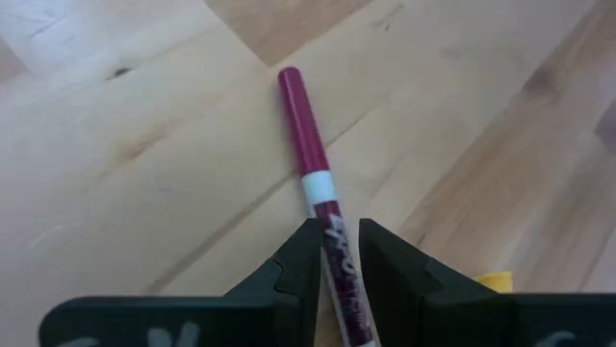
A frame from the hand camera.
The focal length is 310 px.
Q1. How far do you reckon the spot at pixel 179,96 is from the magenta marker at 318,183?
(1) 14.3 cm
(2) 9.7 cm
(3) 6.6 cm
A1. (3)

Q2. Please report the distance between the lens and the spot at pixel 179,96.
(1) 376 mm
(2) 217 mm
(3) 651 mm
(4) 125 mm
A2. (4)

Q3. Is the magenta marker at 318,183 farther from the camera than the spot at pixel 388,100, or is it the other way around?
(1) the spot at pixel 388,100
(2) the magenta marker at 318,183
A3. (1)

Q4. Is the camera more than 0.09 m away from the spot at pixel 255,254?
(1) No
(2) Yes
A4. (2)

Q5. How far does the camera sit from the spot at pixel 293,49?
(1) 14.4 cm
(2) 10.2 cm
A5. (1)

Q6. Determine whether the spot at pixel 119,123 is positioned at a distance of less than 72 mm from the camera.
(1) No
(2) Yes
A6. (1)

